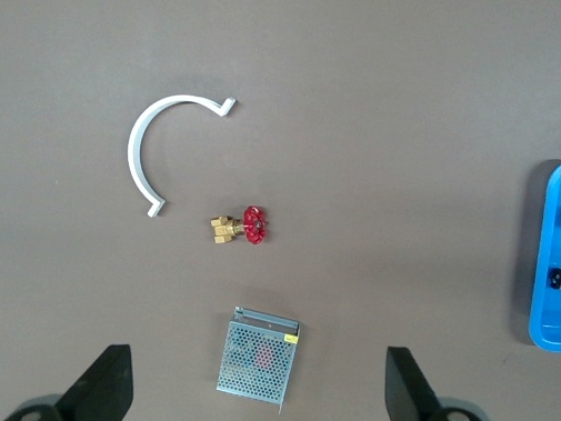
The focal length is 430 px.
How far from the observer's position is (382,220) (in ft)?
1.977

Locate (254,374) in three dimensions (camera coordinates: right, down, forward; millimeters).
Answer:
(-37, 239, 625)

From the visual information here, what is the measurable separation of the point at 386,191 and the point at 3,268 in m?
0.587

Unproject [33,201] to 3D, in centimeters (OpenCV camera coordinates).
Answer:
(-36.7, -1.3, 64.2)

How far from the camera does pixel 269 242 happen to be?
621mm

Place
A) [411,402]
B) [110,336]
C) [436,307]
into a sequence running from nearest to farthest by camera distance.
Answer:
[411,402], [436,307], [110,336]

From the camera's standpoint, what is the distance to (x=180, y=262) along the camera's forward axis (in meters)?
0.638

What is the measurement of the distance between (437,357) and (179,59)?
562mm

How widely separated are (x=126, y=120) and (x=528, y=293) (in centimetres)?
62.0

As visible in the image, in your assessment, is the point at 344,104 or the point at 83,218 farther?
the point at 83,218

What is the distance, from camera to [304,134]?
593 mm

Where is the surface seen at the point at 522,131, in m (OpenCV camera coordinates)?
(0.324, -0.105, 0.567)

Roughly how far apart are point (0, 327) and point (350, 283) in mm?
550

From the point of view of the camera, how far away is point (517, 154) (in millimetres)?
573

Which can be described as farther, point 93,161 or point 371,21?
point 93,161

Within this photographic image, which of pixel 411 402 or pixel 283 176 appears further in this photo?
pixel 283 176

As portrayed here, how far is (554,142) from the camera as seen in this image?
22.29 inches

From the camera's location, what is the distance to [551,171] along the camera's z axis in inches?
22.53

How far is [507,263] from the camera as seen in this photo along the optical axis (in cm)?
59.8

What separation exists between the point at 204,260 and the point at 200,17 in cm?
33.9

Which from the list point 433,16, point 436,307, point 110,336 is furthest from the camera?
point 110,336

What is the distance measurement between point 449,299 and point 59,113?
2.030 feet

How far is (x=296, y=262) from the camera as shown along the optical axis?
0.623 m
